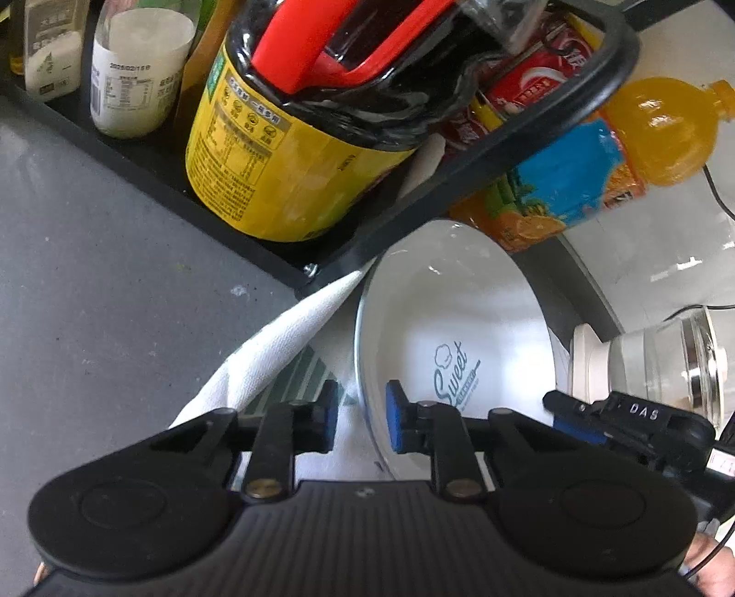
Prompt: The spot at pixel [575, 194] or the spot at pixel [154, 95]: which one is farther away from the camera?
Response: spot at pixel [575, 194]

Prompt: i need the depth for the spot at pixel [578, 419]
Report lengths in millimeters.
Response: 214

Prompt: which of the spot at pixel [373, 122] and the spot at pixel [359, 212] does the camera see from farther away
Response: spot at pixel [359, 212]

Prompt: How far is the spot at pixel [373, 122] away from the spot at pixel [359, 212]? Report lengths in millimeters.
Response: 66

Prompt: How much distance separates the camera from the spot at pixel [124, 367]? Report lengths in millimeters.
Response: 132

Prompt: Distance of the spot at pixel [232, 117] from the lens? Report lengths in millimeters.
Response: 104

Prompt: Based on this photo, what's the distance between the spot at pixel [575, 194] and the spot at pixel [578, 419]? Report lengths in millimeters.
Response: 168

